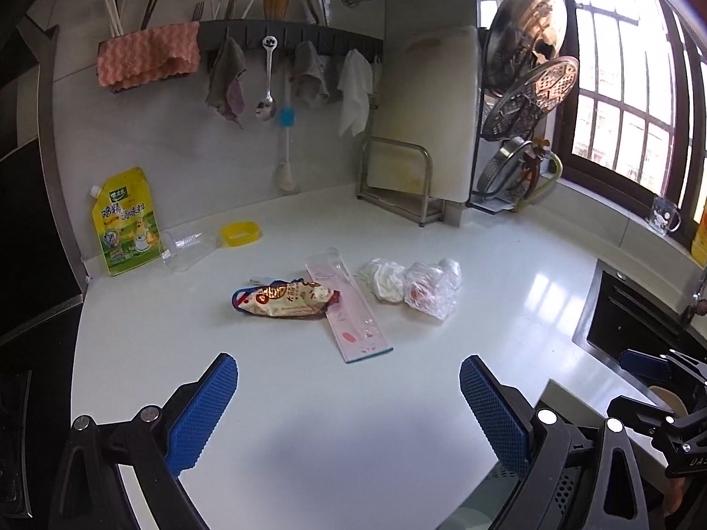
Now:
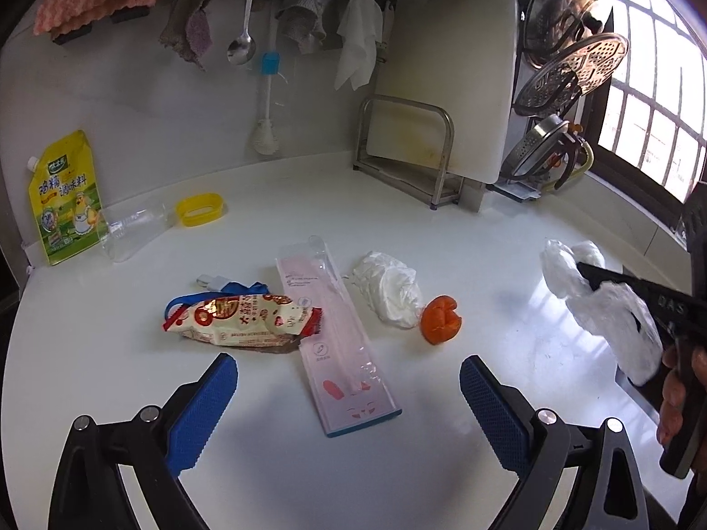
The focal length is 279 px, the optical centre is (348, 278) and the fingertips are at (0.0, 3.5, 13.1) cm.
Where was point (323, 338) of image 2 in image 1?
[341, 308]
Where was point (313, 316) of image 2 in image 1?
[334, 294]
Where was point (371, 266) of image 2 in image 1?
[372, 267]
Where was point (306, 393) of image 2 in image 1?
[331, 341]
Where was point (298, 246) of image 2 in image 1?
[320, 256]
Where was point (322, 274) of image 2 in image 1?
[338, 273]
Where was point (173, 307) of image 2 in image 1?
[239, 293]
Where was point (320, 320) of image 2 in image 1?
[339, 298]
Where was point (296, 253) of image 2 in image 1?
[318, 261]
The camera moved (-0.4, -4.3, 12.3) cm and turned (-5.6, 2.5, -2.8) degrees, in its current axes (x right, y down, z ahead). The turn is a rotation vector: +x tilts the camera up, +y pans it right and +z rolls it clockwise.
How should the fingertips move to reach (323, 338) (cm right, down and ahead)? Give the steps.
In image 1: (341, 308)
Lens distortion: small
Without the rotation = (341, 308) rotated by (5.6, -2.5, 2.8) degrees = (328, 280)
Disparity in y = 280 - 338 = -58 px
Pixels from centre = 280 - 278 = 2 px
Depth = (focal length * move down - pixels from centre * move ahead) / disparity = (279 * (-4.3) - 2 * 12.3) / (-58) = (-1199.7 - 24.6) / (-58) = -1224.3 / (-58) = 21.1 cm
Right of the camera = (x - centre x) * depth / focal length = (323 - 348) * 21.1 / 279 = -1.9 cm
Down from the camera = (y - centre y) * depth / focal length = (338 - 278) * 21.1 / 279 = 4.5 cm
Offset = (right, down, depth) - fingertips = (-1.9, 4.5, 21.1) - (0.0, 3.5, 13.1) = (-1.9, 1.0, 8.0) cm
Between the fingers? no
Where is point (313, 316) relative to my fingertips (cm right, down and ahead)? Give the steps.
In image 1: (334, 294)
Lens distortion: small
Without the rotation = (334, 294) rotated by (5.6, -2.5, 2.8) degrees = (322, 266)
Disparity in y = 266 - 316 = -50 px
Pixels from centre = 266 - 278 = -12 px
Depth = (focal length * move down - pixels from centre * move ahead) / disparity = (279 * (-4.3) - (-12) * 12.3) / (-50) = (-1199.7 - (-147.6)) / (-50) = -1052.1 / (-50) = 21.0 cm
Right of the camera = (x - centre x) * depth / focal length = (313 - 348) * 21.0 / 279 = -2.6 cm
Down from the camera = (y - centre y) * depth / focal length = (316 - 278) * 21.0 / 279 = 2.9 cm
Offset = (right, down, depth) - fingertips = (-2.6, 2.9, 21.0) - (0.0, 3.5, 13.1) = (-2.6, -0.6, 7.9) cm
Between the fingers? no
